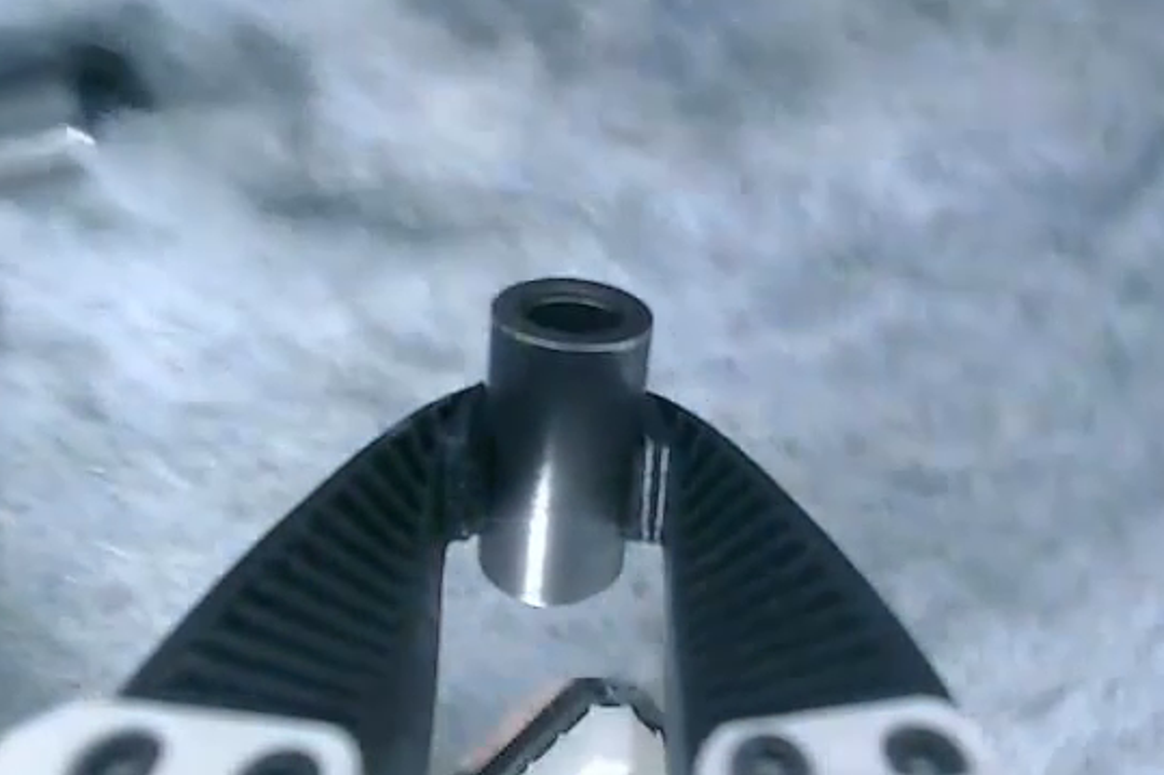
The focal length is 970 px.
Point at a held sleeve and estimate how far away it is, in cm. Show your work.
Location: (566, 396)
Edge pixels: (552, 606), (593, 282)
Apparent size = √((593 − 552)² + (606 − 282)²) = 327 px
Real size ≈ 3.9 cm
Depth = focal length × real size / apparent size = 970 × 3.9 / 327 = 11.6 cm
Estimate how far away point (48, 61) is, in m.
0.15
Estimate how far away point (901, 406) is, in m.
0.18
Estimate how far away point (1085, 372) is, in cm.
17.9
